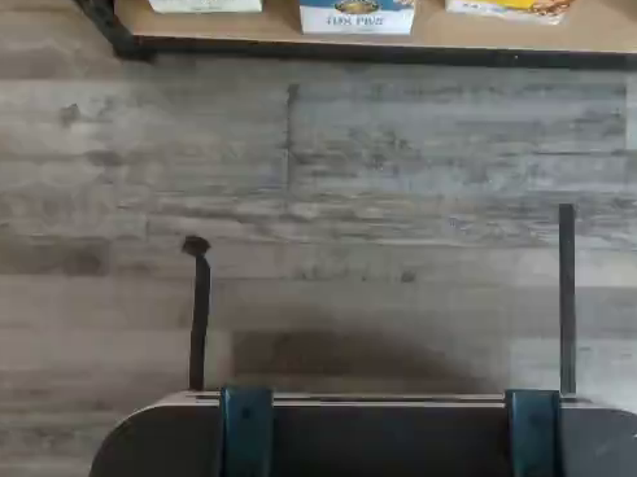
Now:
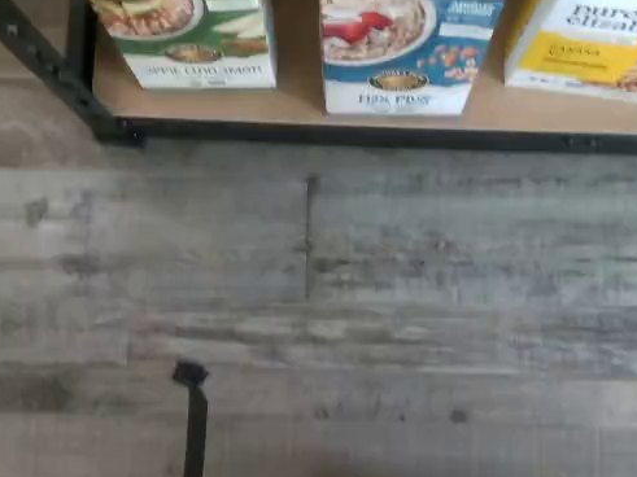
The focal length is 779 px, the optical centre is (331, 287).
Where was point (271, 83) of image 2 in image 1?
[258, 8]
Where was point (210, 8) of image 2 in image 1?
out of view
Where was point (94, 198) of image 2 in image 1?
[115, 105]
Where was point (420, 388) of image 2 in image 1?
[379, 256]
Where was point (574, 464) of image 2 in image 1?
[497, 314]
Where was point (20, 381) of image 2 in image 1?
[61, 252]
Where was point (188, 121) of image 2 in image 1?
[192, 39]
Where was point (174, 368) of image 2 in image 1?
[183, 241]
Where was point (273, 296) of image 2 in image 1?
[261, 184]
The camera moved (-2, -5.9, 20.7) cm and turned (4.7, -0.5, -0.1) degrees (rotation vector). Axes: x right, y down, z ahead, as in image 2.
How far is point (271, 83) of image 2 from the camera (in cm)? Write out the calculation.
In image 1: (258, 8)
Lens distortion: small
Corrected for the turn = (258, 8) rotated by (-4.7, 0.5, 0.1) degrees = (267, 78)
Shift in y = 78 - 83 = -5 px, too small to triangulate
Estimated depth ≈ 71.7 cm
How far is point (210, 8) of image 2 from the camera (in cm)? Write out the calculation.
In image 1: out of view, so can't triangulate
Estimated depth ≈ 57.8 cm
